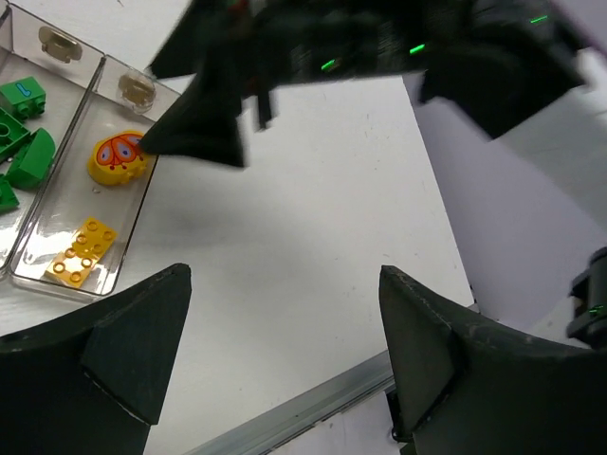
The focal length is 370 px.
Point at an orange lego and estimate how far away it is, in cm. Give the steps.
Location: (74, 263)
Edges: (60, 282), (102, 225)
Apparent size = √((102 - 60)² + (282 - 225)²) = 71 px
Actual size ≈ 6.4 cm
Depth = focal length · actual size / apparent size = 370 · 6.4 / 71 = 33.4 cm
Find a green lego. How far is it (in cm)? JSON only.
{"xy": [22, 97], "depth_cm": 33.8}
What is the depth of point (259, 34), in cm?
20.8
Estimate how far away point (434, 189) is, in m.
0.782
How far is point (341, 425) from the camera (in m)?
0.488
